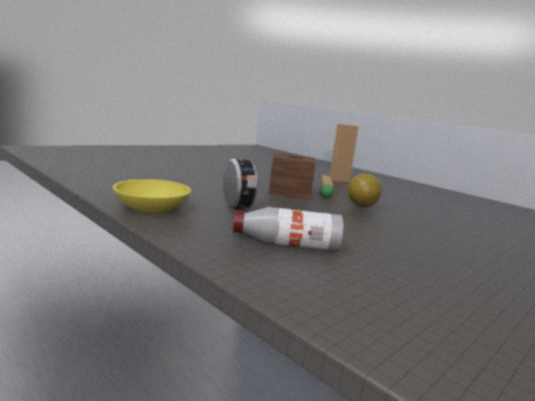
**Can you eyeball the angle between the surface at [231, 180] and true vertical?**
0 degrees

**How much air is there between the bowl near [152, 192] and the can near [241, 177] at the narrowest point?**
6.5 cm

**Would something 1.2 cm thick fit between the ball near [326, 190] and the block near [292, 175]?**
Yes

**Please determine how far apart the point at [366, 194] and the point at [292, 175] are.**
15.0 cm

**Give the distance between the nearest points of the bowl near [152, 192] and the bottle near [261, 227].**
10.9 cm

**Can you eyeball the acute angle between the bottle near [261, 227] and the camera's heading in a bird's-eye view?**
89 degrees

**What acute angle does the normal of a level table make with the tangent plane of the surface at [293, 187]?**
0 degrees

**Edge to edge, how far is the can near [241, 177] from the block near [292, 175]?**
9.6 cm

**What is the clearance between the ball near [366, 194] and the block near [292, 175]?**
7.1 cm

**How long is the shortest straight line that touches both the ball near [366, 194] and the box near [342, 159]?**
20.2 cm

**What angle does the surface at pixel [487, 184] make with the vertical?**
0 degrees

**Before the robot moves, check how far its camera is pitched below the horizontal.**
14 degrees

